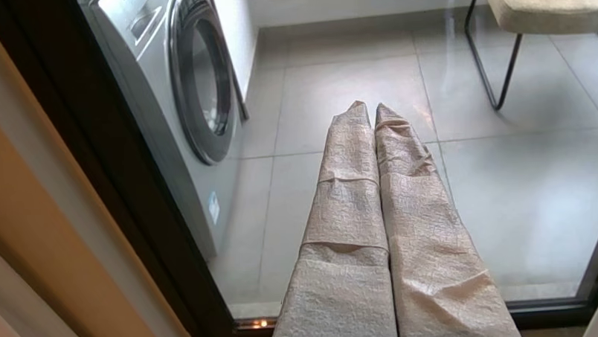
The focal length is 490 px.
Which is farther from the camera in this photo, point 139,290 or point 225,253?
point 225,253

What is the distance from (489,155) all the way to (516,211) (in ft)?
0.686

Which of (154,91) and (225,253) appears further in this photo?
(225,253)

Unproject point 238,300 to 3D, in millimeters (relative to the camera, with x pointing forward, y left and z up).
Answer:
(1313, 159, -352)

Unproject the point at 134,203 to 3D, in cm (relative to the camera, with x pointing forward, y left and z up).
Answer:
(83.6, 27.5, -5.9)

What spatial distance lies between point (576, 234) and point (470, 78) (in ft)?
2.228

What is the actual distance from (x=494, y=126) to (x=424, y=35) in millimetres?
556

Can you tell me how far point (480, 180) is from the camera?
1373 mm

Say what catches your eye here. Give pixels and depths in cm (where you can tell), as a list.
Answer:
- bare glass [523, 189]
- black door sill [561, 315]: 103.7 cm

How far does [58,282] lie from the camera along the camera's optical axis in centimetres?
85.1

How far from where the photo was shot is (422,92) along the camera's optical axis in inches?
65.49

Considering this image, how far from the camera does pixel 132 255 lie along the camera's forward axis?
91.3 cm

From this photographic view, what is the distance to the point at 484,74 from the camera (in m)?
1.638

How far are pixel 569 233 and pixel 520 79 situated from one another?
614 millimetres

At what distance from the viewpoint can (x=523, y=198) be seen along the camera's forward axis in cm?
130.3

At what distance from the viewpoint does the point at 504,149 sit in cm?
142.3

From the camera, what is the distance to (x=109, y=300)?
0.887 metres

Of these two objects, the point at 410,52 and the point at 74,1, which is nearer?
the point at 74,1
